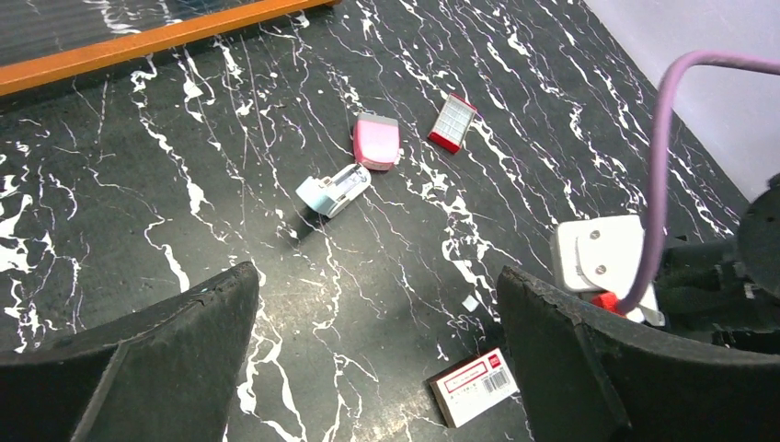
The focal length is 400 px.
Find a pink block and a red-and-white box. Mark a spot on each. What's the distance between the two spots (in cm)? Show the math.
Pink block: at (377, 140), depth ≈ 38.5 cm
Red-and-white box: at (477, 386), depth ≈ 32.6 cm
Gap in the image plane ≈ 23.0 cm
Depth gap = 38.5 - 32.6 = 5.9 cm
Straight-line distance = √(gap in the image plane² + depth gap²) = √(23.0² + 5.9²) = 23.7 cm
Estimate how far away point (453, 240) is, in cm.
39.3
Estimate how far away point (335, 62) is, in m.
0.435
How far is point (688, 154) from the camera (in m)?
0.607
